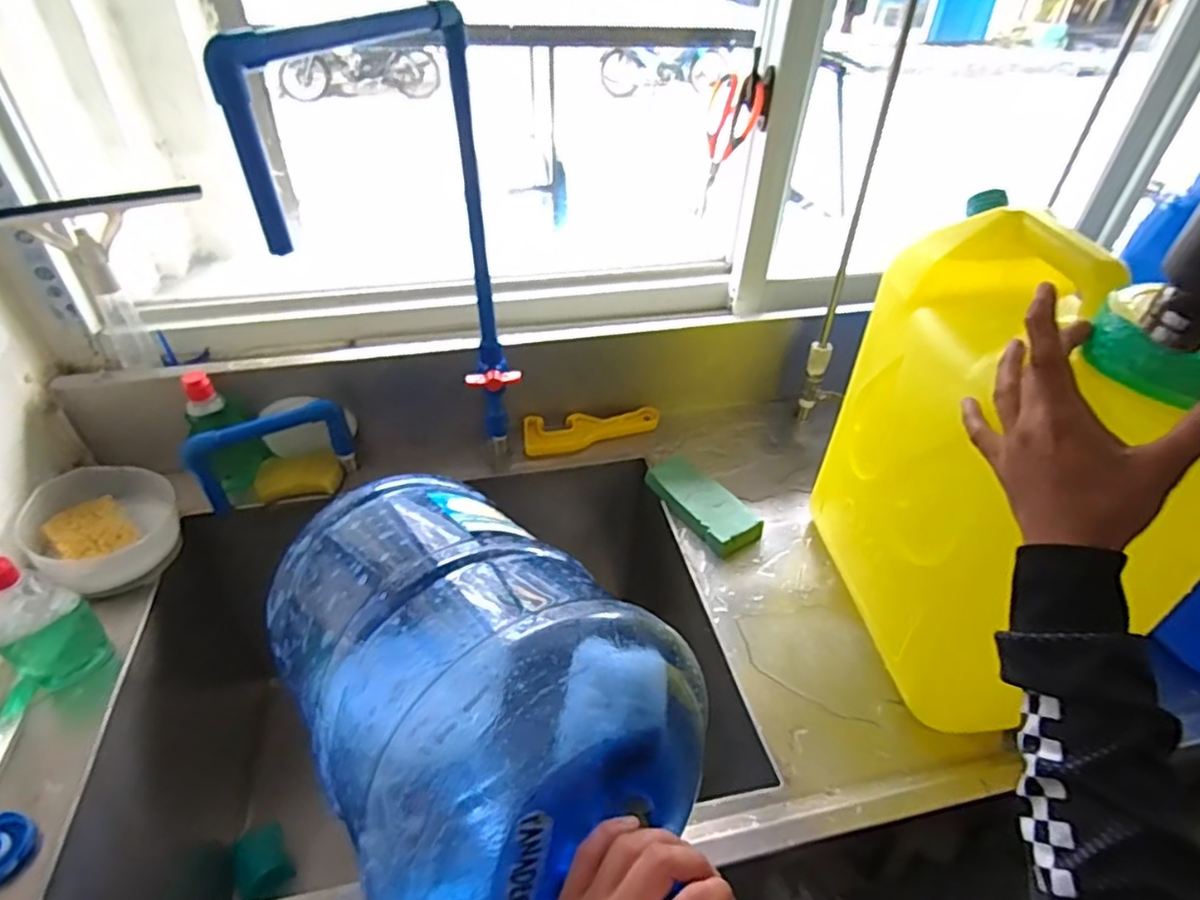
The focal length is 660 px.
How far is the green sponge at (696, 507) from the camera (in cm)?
84.9
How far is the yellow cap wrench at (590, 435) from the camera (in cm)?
95.8
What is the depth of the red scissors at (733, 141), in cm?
84.7
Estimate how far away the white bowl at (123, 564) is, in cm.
74.7
